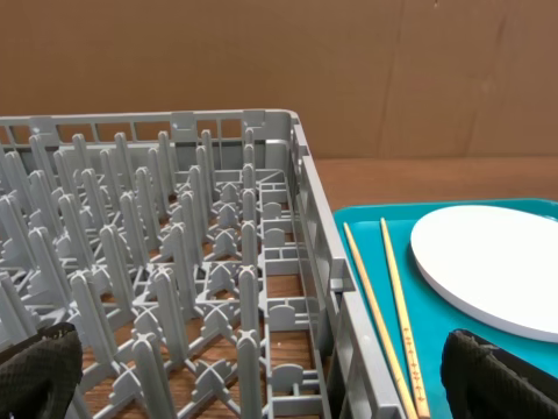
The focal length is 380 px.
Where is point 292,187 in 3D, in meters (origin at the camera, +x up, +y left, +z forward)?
(0.025, -0.015, 0.448)

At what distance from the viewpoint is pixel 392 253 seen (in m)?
0.388

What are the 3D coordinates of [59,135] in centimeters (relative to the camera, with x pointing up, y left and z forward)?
(10.0, 29.8, 49.9)

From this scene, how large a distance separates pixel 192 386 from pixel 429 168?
0.473 m

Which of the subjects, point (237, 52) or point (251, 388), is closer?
point (251, 388)

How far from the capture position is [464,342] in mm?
89

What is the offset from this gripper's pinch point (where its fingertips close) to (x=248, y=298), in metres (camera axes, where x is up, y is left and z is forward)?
(-0.022, 0.015, 0.144)

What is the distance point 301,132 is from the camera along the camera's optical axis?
0.417 meters

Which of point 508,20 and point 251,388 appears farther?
point 508,20

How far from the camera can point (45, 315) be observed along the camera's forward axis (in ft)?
0.967

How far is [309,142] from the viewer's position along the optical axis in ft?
2.000

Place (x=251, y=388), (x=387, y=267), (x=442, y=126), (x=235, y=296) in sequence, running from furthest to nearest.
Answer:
1. (x=442, y=126)
2. (x=387, y=267)
3. (x=235, y=296)
4. (x=251, y=388)

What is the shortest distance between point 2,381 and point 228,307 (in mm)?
234

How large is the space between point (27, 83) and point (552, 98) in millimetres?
800

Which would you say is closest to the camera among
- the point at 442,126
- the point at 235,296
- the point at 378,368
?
the point at 378,368

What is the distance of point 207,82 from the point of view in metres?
0.560

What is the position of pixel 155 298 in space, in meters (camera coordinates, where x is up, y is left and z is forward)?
(-0.078, 0.108, 0.325)

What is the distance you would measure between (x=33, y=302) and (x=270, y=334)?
0.668ft

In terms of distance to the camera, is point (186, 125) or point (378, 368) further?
point (186, 125)

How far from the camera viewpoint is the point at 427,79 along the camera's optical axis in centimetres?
55.9

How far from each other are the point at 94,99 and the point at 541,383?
2.105ft

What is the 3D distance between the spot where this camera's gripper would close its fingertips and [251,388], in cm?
11.9

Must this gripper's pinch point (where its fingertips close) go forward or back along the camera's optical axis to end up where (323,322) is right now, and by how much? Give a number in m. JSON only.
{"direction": "forward", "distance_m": 0.154}

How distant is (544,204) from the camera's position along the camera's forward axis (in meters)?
0.458

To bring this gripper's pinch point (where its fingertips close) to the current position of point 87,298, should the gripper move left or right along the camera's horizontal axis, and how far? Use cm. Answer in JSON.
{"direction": "left", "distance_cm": 11.7}

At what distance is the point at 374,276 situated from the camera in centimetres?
36.1

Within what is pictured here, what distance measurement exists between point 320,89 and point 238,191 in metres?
0.211
